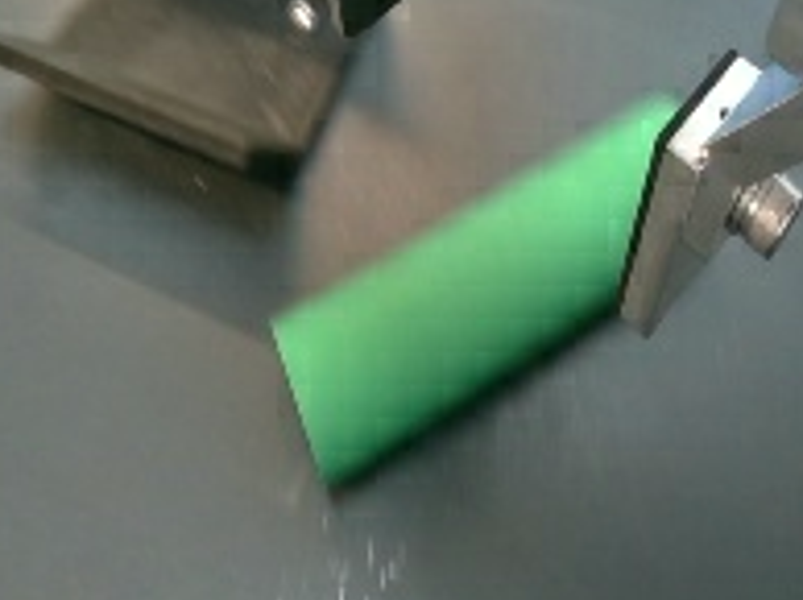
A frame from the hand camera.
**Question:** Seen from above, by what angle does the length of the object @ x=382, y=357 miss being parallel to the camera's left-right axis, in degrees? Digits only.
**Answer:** 26

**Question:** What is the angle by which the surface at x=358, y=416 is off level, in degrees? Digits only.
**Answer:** 40

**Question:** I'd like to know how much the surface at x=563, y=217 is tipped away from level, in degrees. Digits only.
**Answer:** 3

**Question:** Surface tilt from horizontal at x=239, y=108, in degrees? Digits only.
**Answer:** 1

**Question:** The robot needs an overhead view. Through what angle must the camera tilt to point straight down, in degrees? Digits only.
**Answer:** 29

